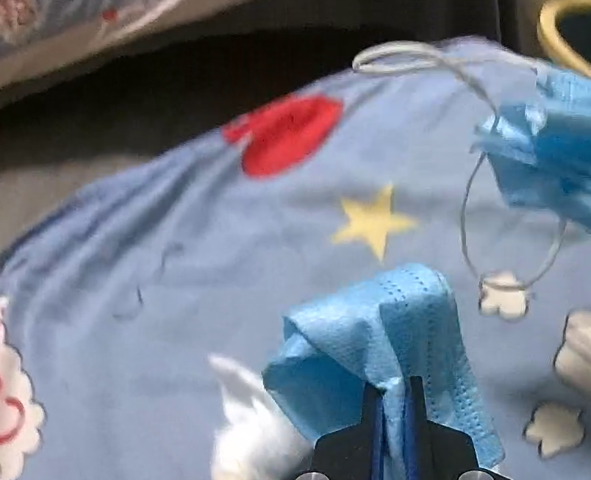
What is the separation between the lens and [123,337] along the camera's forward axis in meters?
0.256

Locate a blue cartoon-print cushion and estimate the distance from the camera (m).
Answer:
(220,240), 0.284 m

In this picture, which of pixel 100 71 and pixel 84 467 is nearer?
pixel 84 467

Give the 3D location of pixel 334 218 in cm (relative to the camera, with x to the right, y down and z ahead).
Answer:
(2.4, -1.3, 27.9)

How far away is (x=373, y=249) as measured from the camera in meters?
0.262

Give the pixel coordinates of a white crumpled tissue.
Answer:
[249, 431]

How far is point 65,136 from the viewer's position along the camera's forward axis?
82.7cm

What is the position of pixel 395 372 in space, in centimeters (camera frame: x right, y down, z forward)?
(2.3, 3.1, 10.2)

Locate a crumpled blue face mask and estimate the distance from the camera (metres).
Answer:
(381, 343), 0.104 metres

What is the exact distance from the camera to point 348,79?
0.350m

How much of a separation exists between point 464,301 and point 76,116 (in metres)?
0.893

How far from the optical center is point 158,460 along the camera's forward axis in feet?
0.680

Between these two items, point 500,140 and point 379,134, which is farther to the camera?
point 379,134

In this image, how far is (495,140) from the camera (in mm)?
133

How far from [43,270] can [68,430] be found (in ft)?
0.376

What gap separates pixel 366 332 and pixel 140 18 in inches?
24.90

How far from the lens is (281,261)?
0.268 m

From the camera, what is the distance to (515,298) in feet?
0.738

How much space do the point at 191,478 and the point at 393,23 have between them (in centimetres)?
59.0
